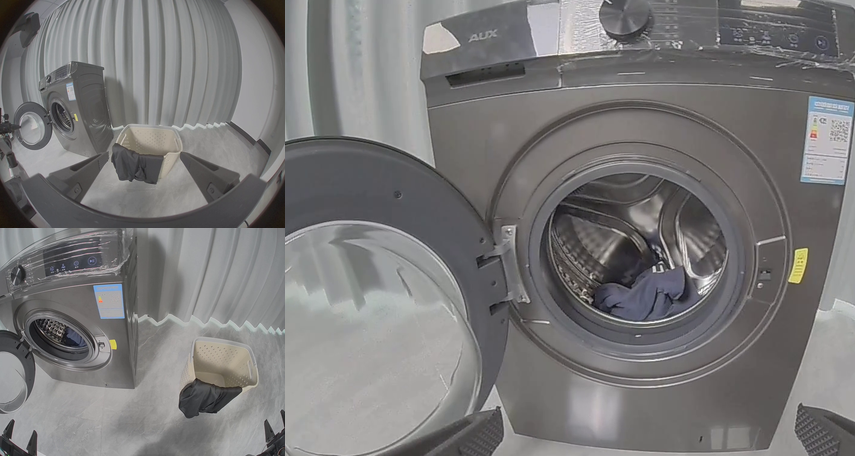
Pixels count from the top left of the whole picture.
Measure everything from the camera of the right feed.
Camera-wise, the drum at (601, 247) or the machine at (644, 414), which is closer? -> The machine
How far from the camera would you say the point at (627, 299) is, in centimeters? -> 63.0 cm
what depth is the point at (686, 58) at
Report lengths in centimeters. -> 32.5 cm
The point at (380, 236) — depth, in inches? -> 13.4 in
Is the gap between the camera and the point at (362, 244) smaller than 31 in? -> Yes
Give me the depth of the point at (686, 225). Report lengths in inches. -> 26.7 in
